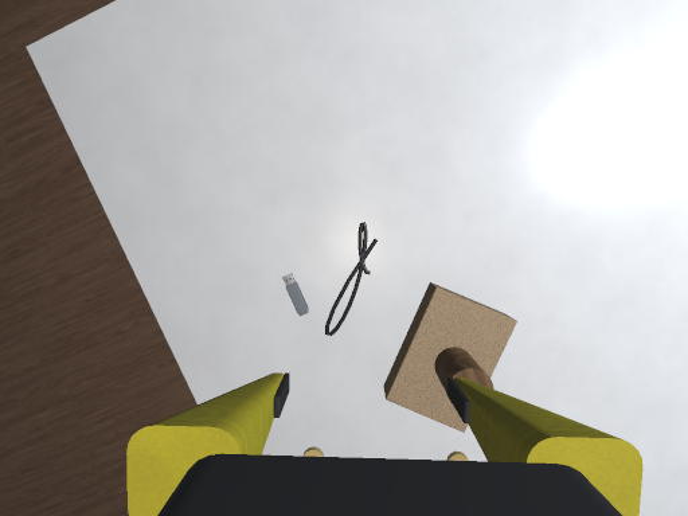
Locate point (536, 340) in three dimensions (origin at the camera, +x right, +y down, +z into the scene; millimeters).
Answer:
(238, 102, 452)

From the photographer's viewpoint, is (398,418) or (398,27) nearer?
(398,27)

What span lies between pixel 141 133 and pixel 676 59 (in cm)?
63.2

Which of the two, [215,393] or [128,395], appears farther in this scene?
[128,395]

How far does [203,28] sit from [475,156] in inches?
14.06

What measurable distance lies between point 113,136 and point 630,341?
2.240ft

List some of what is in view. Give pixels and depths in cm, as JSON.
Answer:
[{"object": "USB stick", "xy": [296, 294], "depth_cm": 45.1}, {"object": "cylinder", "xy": [460, 367], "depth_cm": 36.2}, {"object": "box", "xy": [436, 335], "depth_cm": 41.7}]

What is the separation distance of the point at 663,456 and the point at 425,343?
34.3 cm

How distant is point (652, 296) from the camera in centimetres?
44.2

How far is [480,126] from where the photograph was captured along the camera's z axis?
1.422 ft

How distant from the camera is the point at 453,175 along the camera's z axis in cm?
44.0

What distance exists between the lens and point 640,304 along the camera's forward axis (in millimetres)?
443

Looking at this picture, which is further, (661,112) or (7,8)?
(7,8)

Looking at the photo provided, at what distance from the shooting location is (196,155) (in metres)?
0.450

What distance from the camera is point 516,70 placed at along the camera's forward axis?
1.399 feet

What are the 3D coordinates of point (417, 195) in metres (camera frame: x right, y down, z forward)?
(0.088, -0.075, 0.443)

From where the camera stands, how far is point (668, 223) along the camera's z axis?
17.09 inches

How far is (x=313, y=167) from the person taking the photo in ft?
1.462
